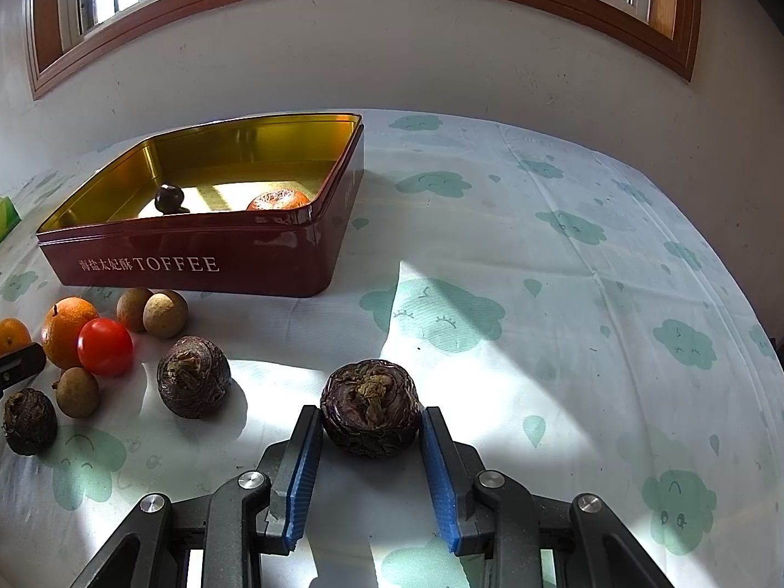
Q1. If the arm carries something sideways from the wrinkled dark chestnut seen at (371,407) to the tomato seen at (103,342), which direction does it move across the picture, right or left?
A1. Left.

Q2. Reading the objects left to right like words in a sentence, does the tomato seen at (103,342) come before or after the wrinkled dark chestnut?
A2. Before.

